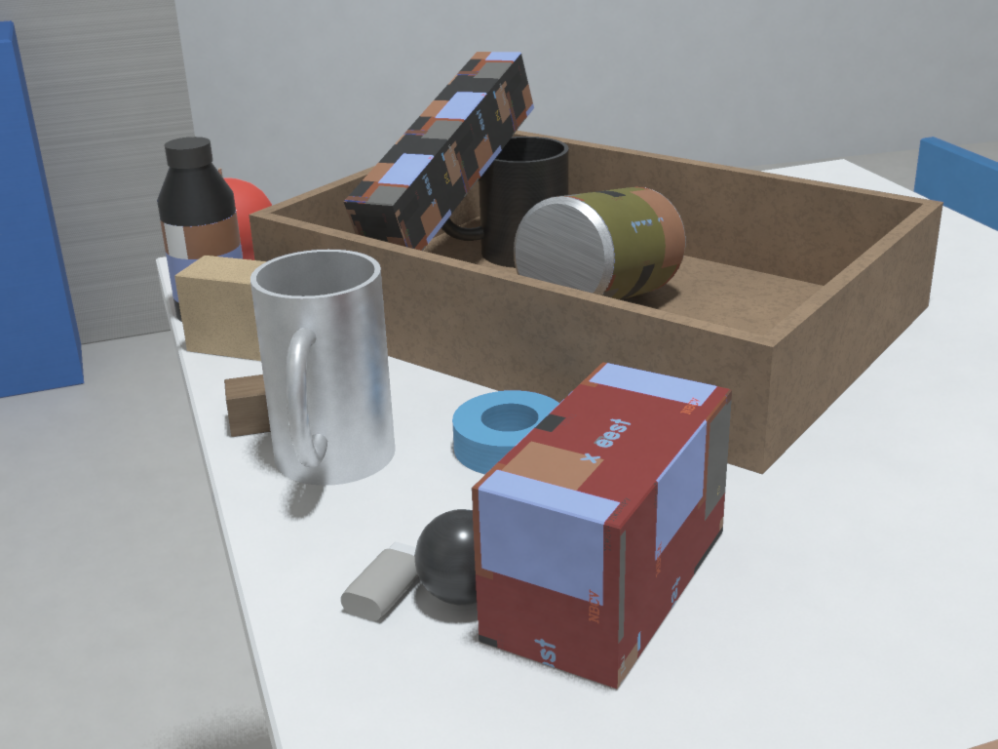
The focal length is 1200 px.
How far is the bottle located at column 195, row 209 away from the block located at column 247, row 406?
Between the bottle located at column 195, row 209 and the block located at column 247, row 406, the distance is 0.177 meters.

I need to know: is the box located at column 442, row 152 nearer the camera than the block located at column 247, row 406 is? Write 1 for yes and 0 for no.
0

depth check: the mug located at column 331, row 362 vs the bottle located at column 195, row 209, which is farther
Of the mug located at column 331, row 362 and the bottle located at column 195, row 209, the camera is farther from the bottle.

depth of pixel column 705, row 244
The distance between the lens and pixel column 705, row 244 is 0.894 meters.

Identify the one closer to the camera: pixel column 255, row 413 or pixel column 530, row 650.
The nearer to the camera, of pixel column 255, row 413 and pixel column 530, row 650, is pixel column 530, row 650.

Length of the straight line joining the box located at column 442, row 152 and the mug located at column 331, row 362?
Taking depth into account, the box located at column 442, row 152 and the mug located at column 331, row 362 are 0.247 meters apart.

